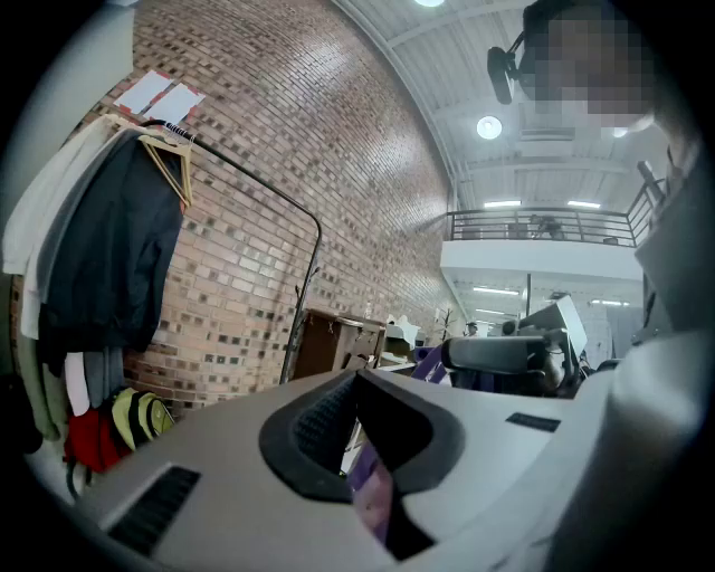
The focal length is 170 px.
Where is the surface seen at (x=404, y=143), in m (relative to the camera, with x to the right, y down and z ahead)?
(0.692, -2.146, 2.053)

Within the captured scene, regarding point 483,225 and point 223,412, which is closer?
point 223,412

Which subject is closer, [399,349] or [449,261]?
[399,349]

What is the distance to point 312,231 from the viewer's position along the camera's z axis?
3.728 ft

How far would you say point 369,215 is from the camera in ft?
5.184

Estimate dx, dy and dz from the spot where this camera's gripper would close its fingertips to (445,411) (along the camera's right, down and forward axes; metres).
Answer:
(0.028, -0.001, -0.053)

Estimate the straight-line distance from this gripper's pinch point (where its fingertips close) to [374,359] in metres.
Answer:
1.023

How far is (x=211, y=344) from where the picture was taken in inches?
28.11

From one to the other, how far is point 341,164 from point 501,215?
4151mm

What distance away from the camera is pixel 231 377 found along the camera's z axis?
79.1 centimetres

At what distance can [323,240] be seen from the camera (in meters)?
1.217

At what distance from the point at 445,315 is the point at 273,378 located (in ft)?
15.254

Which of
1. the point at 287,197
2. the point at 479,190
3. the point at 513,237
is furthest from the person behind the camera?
the point at 479,190

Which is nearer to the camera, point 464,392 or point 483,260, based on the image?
point 464,392

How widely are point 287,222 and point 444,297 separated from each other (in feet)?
13.855

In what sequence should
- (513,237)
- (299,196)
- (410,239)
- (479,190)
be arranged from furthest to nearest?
(479,190) > (513,237) > (410,239) > (299,196)

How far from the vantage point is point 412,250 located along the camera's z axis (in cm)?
239.8

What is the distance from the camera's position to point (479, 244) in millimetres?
3190

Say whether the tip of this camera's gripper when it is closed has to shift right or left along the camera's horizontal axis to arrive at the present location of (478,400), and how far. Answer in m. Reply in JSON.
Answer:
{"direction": "right", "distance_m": 0.047}

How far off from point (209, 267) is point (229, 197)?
0.390 meters

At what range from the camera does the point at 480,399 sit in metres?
0.059

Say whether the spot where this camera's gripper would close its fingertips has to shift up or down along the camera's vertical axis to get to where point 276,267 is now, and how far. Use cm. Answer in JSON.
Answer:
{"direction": "up", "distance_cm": 16.5}

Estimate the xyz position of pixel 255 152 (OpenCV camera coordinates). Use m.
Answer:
(-0.616, -0.795, 0.755)

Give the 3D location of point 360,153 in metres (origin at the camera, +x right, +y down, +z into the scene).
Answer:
(0.013, -1.291, 1.400)

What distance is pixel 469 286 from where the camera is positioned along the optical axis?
183.16 inches

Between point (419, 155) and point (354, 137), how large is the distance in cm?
182.5

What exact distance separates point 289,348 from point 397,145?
8.631 ft
